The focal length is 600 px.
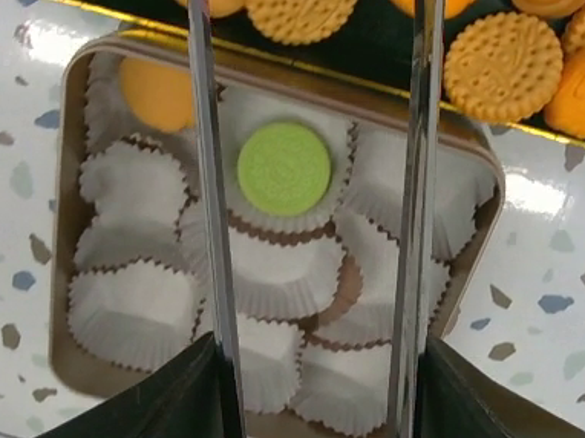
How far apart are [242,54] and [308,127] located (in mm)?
47

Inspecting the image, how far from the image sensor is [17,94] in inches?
12.18

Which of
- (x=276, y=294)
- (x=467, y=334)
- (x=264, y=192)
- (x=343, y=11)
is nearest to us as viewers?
(x=343, y=11)

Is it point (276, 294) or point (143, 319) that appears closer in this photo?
point (276, 294)

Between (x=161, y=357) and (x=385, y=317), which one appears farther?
(x=161, y=357)

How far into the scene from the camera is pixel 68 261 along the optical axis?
0.982ft

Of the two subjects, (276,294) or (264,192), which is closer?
(264,192)

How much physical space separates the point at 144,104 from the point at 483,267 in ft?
0.622

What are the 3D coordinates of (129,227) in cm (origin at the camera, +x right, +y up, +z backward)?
(-8.0, -0.5, -30.3)

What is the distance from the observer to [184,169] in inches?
11.40

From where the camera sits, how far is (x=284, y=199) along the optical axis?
29.1 cm

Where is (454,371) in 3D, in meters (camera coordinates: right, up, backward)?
(0.030, -0.029, -0.110)

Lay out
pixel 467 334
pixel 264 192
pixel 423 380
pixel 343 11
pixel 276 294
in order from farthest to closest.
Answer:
pixel 467 334
pixel 276 294
pixel 264 192
pixel 343 11
pixel 423 380

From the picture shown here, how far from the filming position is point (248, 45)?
0.268 meters

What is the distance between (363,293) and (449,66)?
11.7 cm

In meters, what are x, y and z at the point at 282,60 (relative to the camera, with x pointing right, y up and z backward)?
(-0.004, 0.067, -0.262)

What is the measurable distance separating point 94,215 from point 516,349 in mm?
242

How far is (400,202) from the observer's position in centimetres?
27.6

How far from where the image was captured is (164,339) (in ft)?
1.149

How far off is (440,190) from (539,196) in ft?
0.203

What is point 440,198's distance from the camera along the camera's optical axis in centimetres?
27.7

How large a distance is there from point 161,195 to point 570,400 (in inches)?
10.53

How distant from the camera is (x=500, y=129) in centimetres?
28.7
